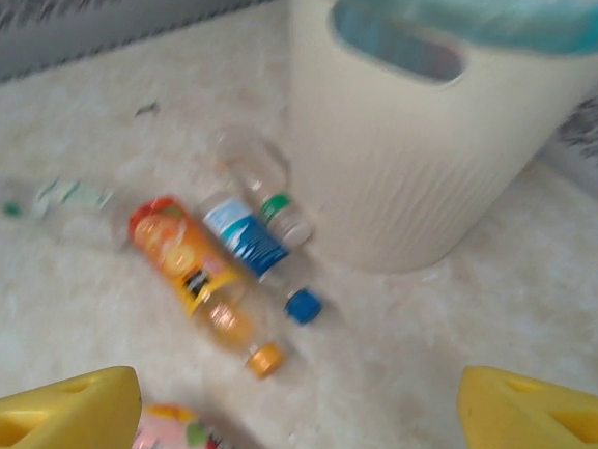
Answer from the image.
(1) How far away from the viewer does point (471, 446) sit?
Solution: about 8.8cm
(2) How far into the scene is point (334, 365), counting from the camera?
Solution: about 38.5cm
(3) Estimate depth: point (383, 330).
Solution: about 41.1cm
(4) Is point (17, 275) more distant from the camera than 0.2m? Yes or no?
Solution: yes
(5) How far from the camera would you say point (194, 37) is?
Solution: about 69.1cm
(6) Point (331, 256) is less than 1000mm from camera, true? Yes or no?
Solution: yes
